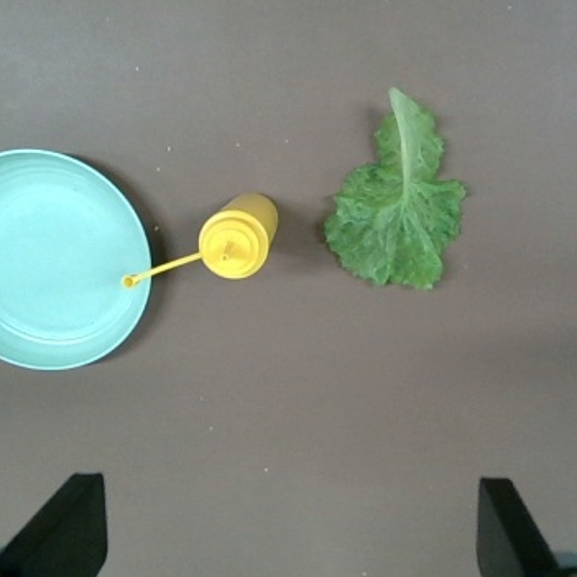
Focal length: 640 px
left/right shift for the leaf at (392, 224) (metres; positive means right): +0.06
remaining end effector advance to the leaf at (392, 224) (metres): 0.39
